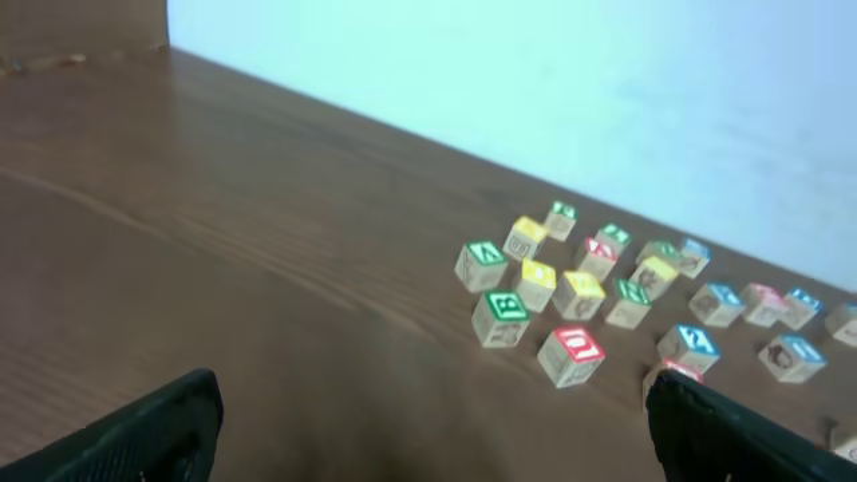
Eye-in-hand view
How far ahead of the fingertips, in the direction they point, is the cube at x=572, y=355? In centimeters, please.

To be level with the cube at x=572, y=355, the gripper must still advance 16.5 cm.

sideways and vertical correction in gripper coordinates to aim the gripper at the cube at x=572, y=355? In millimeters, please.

The in-plane displacement from the gripper axis to the cube at x=572, y=355 amounts to 98 mm to the right and 131 mm down.

